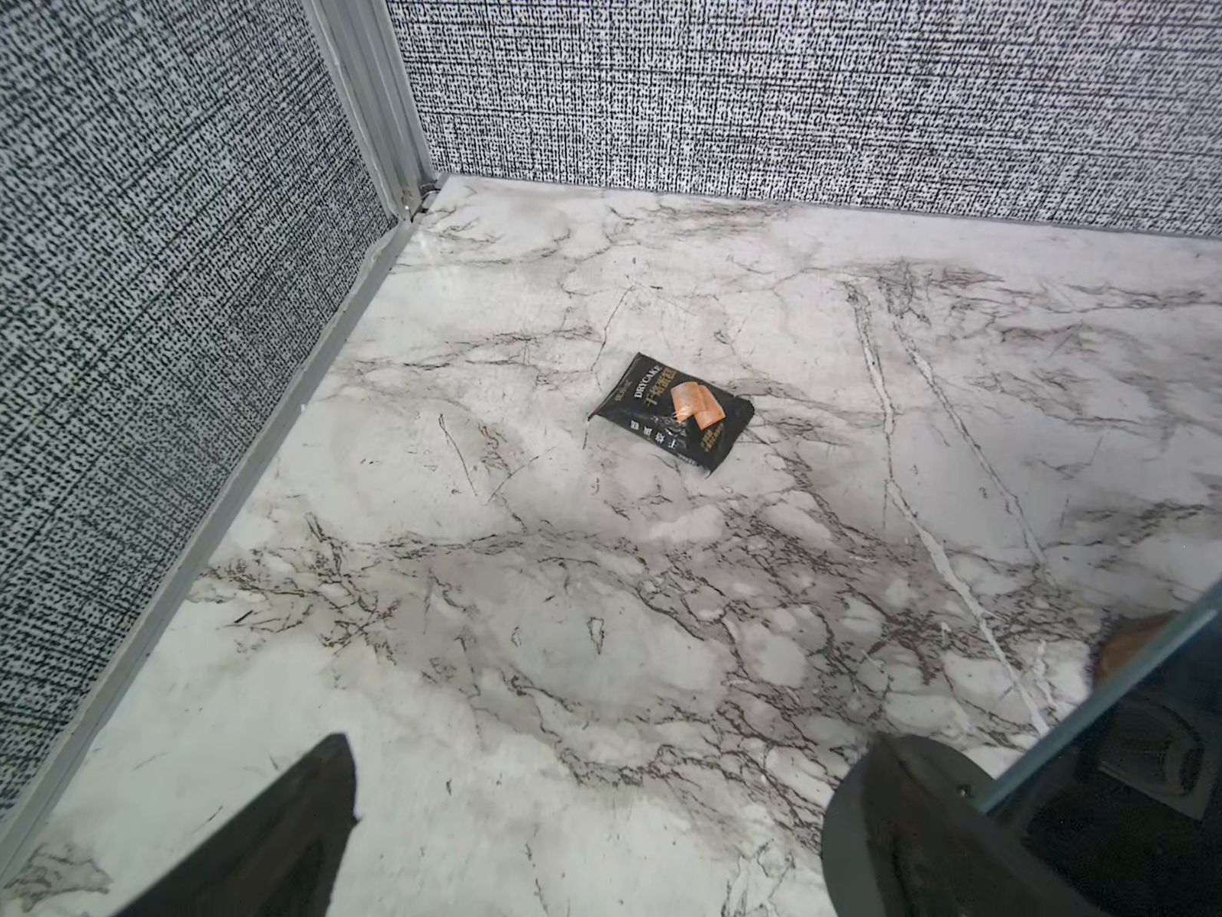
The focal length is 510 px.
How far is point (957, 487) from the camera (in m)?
0.27
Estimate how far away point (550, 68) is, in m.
0.40
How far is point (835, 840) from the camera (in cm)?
19.3
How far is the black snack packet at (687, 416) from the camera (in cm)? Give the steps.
True size: about 7.1 cm
Opposite edges: (615, 385), (735, 438)
Apparent size = sqrt((735 - 615)^2 + (438 - 385)^2) = 131 px
Depth = focal length * true size / apparent size = 510 * 7.1 / 131 = 27.6 cm
